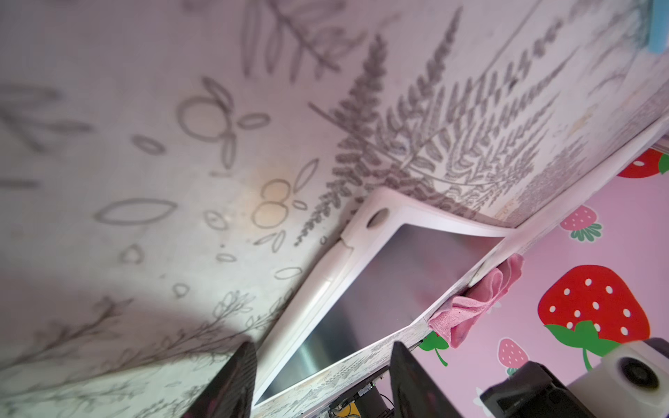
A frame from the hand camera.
Less than 30 centimetres from the camera: is that where the spot at pixel (442, 328) is? Yes or no? Answer: No
Compute the norm of the vector from the spot at pixel (442, 328) to the spot at pixel (319, 144). Report lengths in cm. Digits only. Answer: 43.7
The spot at pixel (179, 405) — depth? Report lengths in cm. Digits only. Answer: 10.1
Which one is farther, camera-wise: the spot at pixel (532, 122) or the spot at pixel (325, 100)? Answer: spot at pixel (532, 122)
Which sits further from the lens, the spot at pixel (319, 144) or the spot at pixel (581, 326)? Answer: spot at pixel (581, 326)
Depth to the spot at pixel (134, 105), please. Report lengths in cm. Digits only. Answer: 3.1
Estimate how far the spot at pixel (581, 326) lies from the spot at pixel (325, 100) in the physical scene. Report lengths in cm. Digits only. Answer: 78.9
